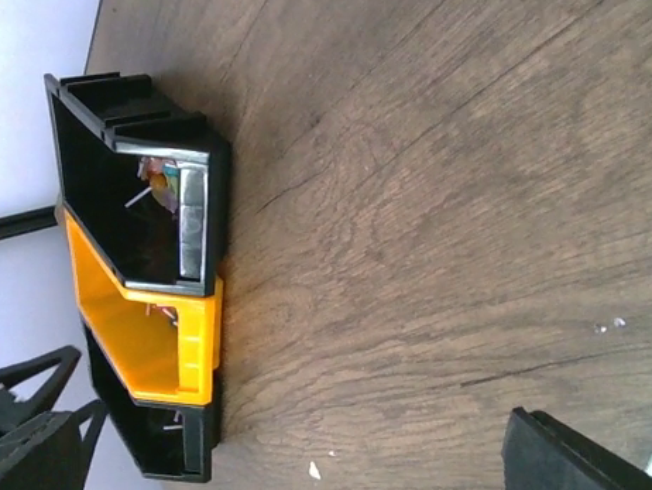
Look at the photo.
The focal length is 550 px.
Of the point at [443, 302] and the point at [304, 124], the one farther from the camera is the point at [304, 124].
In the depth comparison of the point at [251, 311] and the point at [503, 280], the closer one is the point at [503, 280].
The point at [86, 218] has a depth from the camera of 45.6 centimeters.
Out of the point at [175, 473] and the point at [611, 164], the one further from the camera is the point at [175, 473].
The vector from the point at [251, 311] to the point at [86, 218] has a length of 16.7 centimeters.
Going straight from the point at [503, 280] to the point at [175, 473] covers 43.1 centimeters.
